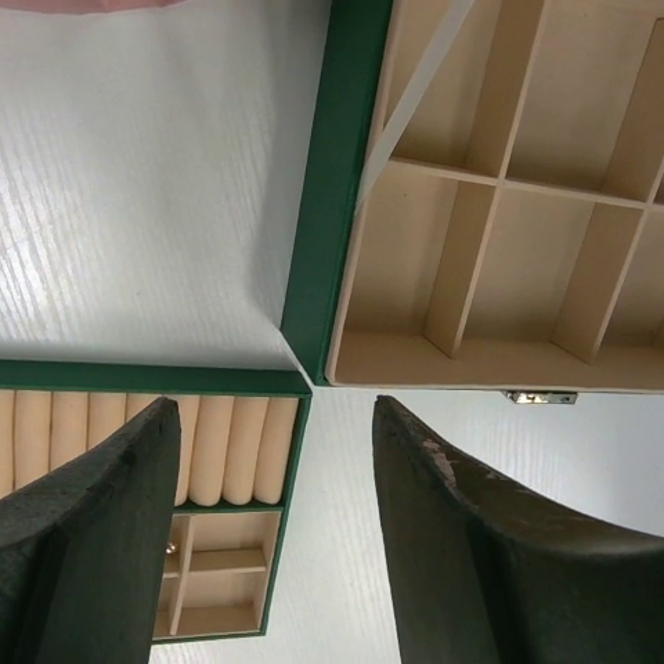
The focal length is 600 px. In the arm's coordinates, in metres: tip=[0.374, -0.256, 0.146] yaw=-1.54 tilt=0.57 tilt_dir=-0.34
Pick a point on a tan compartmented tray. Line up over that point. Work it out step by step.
Tan compartmented tray: pixel (588, 298)
Spot straight below the gripper: (208, 274)
Error right in the image ≈ 0.191 m
Error up in the image ≈ -0.019 m
Image right, in the arm's axes = (cos(yaw), sin(yaw)) = (cos(-1.54), sin(-1.54)) = (0.031, -1.000)
Image up, in the arm's axes = (-sin(yaw), cos(yaw)) = (1.000, 0.031)
Move = error right × image right + error up × image up = 0.191 × (0.031, -1.000) + (-0.019) × (1.000, 0.031) = (-0.013, -0.192) m
New position = tip + move = (0.374, -0.256) + (-0.013, -0.192) = (0.361, -0.448) m
Distance to move = √((-0.013)² + (-0.192)²) = 0.192 m
Lined up before moving (within 0.02 m)? 0.192 ≥ 0.02, so no
